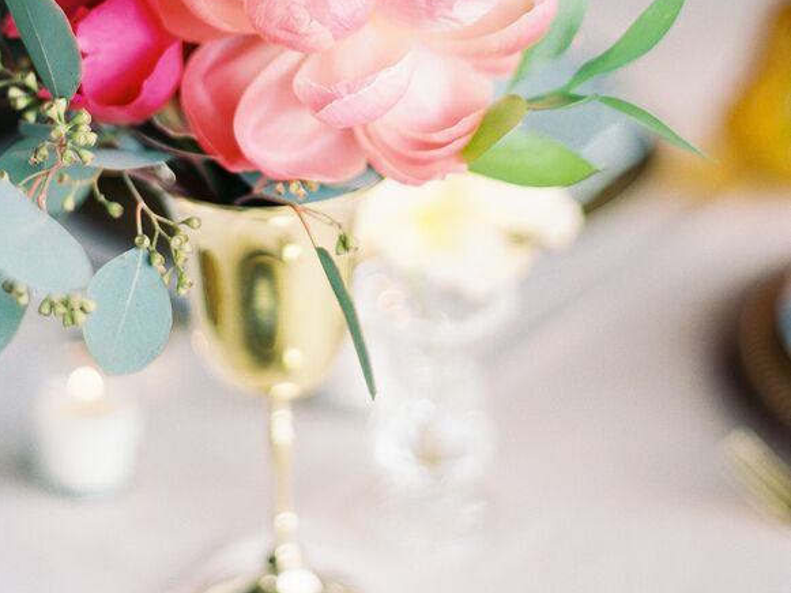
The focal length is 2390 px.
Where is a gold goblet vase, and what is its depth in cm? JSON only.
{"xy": [271, 361], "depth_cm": 89.3}
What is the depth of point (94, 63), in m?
0.815
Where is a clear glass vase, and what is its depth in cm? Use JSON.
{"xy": [430, 404], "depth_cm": 100.0}
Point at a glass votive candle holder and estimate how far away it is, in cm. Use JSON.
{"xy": [85, 430], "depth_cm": 96.7}
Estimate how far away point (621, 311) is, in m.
1.108
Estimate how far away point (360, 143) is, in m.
0.819
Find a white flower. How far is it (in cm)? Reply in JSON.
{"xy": [464, 231], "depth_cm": 99.5}
